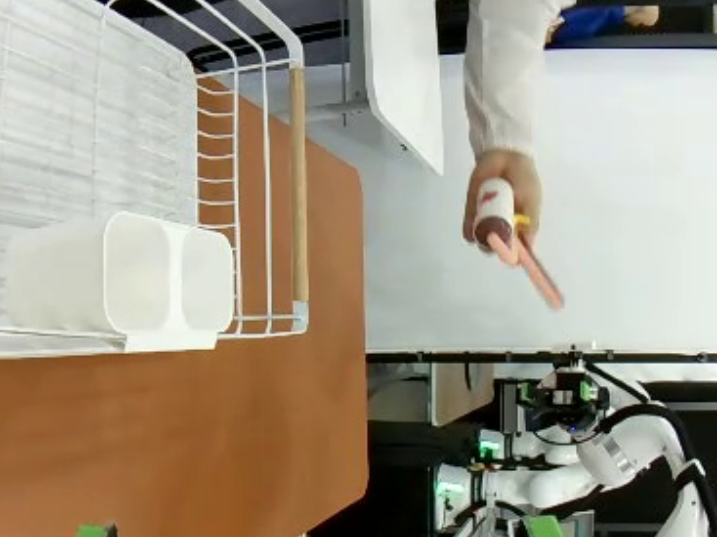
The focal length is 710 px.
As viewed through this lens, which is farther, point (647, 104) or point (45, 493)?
point (647, 104)

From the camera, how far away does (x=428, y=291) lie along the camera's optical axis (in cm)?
194.5

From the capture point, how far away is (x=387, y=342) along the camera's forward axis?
194.3 cm

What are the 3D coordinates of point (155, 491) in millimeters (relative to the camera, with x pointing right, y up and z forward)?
(-193, -210, 631)

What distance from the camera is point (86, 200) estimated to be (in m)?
0.573

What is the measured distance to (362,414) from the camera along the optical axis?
1.232 metres

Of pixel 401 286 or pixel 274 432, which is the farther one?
pixel 401 286

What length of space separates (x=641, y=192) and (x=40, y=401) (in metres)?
1.874

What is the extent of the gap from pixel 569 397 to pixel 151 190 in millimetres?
798

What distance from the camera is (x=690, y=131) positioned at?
77.02 inches

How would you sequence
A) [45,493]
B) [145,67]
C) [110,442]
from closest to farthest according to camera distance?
[45,493] < [110,442] < [145,67]

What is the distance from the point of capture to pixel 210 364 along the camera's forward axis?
74.6 centimetres

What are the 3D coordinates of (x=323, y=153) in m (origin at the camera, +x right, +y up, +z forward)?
(-0.055, 0.185, 1.124)

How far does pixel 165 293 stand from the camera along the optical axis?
1.473 feet

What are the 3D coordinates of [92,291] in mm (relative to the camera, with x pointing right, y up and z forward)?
(-150, -11, 382)

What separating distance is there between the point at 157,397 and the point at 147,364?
0.114 ft

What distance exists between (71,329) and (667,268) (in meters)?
1.903

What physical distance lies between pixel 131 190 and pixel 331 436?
1.941ft

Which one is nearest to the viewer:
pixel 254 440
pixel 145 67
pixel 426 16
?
pixel 145 67

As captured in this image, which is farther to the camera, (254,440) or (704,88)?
(704,88)

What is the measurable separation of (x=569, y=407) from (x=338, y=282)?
442 mm

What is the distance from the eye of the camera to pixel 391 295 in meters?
1.966

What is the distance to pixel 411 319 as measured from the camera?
1.951 m
